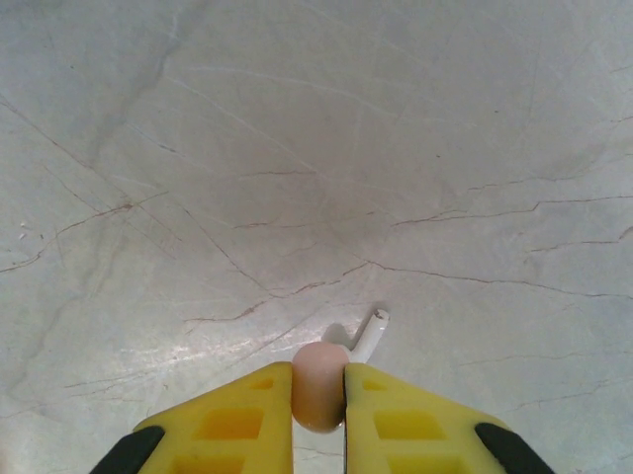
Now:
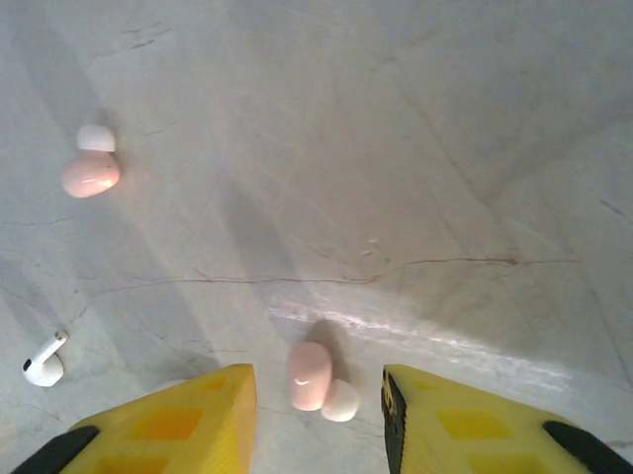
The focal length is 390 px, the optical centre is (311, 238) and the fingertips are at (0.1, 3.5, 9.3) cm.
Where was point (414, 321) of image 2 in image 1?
[85, 278]
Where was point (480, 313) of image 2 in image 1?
[126, 253]
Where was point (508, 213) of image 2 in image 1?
[109, 171]
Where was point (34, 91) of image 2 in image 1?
out of view
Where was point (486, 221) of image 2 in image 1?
[98, 181]
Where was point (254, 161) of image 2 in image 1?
out of view
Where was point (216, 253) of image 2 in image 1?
out of view
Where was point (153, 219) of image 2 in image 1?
out of view
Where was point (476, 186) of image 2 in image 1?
[79, 157]
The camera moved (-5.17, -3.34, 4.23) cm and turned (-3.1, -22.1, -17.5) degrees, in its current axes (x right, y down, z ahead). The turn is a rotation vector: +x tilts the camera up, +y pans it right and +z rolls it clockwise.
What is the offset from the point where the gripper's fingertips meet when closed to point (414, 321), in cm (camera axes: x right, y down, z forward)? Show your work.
Same point in image 1: (85, 278)
Lens distortion: small
With the camera's turn undone = (85, 278) rotated by (3.1, 22.1, 17.5) degrees = (256, 213)
Disparity in x = 256 - 414 = -158 px
Pixels from centre = 256 - 311 = -55 px
Depth = (focal length * move right - pixels from centre * move ahead) / disparity = (390 * (-5.17) - (-55) * 4.23) / (-158) = (-2016.3 - (-232.65)) / (-158) = -1783.65 / (-158) = 11.3 cm
Right of the camera = (x - centre x) * depth / focal length = (414 - 311) * 11.3 / 390 = 3.0 cm
Down from the camera = (y - centre y) * depth / focal length = (321 - 238) * 11.3 / 390 = 2.4 cm
From the fingertips = (right, down, depth) - fingertips = (3.0, 2.4, 11.3) - (0.1, 3.5, 9.3) = (2.9, -1.1, 2.0) cm
Between the fingers? no
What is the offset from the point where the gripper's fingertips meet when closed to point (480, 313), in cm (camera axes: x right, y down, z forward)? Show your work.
Same point in image 1: (126, 253)
Lens distortion: small
With the camera's turn undone = (126, 253) rotated by (3.1, 22.1, 17.5) degrees = (293, 202)
Disparity in x = 293 - 480 = -187 px
Pixels from centre = 293 - 311 = -18 px
Depth = (focal length * move right - pixels from centre * move ahead) / disparity = (390 * (-5.17) - (-18) * 4.23) / (-187) = (-2016.3 - (-76.14)) / (-187) = -1940.16 / (-187) = 10.4 cm
Right of the camera = (x - centre x) * depth / focal length = (480 - 311) * 10.4 / 390 = 4.5 cm
Down from the camera = (y - centre y) * depth / focal length = (313 - 238) * 10.4 / 390 = 2.0 cm
From the fingertips = (right, down, depth) - fingertips = (4.5, 2.0, 10.4) - (0.1, 3.5, 9.3) = (4.4, -1.5, 1.1) cm
Between the fingers? no
